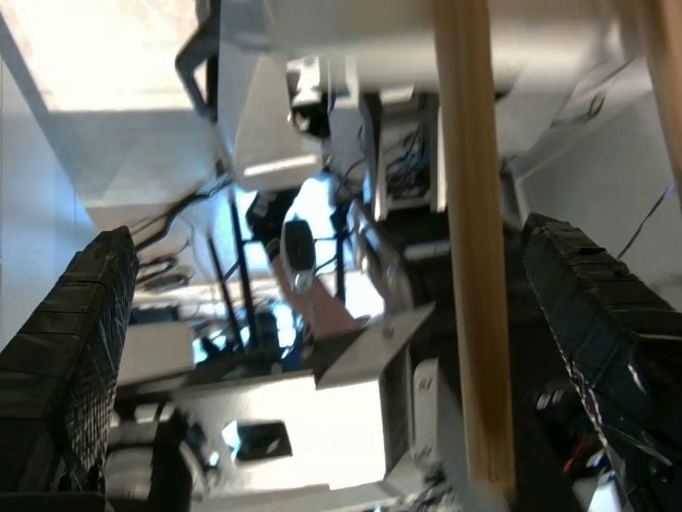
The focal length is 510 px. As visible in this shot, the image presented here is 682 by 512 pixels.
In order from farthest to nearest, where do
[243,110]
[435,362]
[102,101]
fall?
[102,101], [243,110], [435,362]

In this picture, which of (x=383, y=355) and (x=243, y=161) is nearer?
(x=383, y=355)

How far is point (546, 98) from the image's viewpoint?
30.15 inches

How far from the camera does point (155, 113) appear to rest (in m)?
0.999

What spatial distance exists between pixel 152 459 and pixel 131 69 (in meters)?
0.726

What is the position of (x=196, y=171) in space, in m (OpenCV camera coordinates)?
(-0.369, -0.213, 1.249)

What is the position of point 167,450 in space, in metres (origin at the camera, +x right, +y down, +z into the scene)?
(-0.140, 0.156, 0.389)

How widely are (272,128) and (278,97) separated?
72mm

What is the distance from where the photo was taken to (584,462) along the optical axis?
465mm

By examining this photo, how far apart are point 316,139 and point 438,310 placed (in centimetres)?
42.0

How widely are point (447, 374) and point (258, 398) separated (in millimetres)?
147

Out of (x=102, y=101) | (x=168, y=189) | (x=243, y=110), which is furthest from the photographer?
(x=168, y=189)

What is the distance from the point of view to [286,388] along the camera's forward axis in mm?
393

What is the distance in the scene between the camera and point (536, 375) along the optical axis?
37.6cm

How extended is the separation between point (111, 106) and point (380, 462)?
33.06 inches

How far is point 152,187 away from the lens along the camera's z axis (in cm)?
128.2

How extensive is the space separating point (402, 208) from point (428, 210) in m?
0.038

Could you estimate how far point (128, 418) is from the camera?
39.2 cm

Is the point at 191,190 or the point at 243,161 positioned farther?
the point at 191,190

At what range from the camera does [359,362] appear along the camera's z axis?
1.304 ft

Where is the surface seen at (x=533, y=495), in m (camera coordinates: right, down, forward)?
(0.110, 0.139, 0.301)

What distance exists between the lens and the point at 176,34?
32.04 inches
